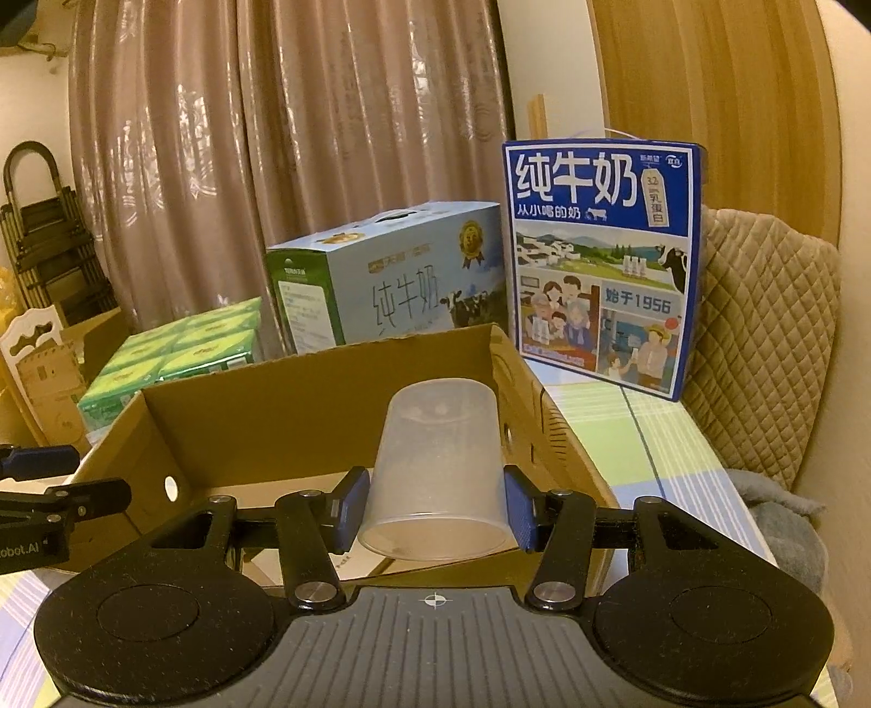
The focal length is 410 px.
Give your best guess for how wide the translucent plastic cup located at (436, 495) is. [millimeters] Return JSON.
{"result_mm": 42}

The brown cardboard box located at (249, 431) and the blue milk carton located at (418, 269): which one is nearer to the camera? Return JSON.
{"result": "brown cardboard box"}

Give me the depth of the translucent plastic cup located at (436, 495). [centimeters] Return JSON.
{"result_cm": 11.5}

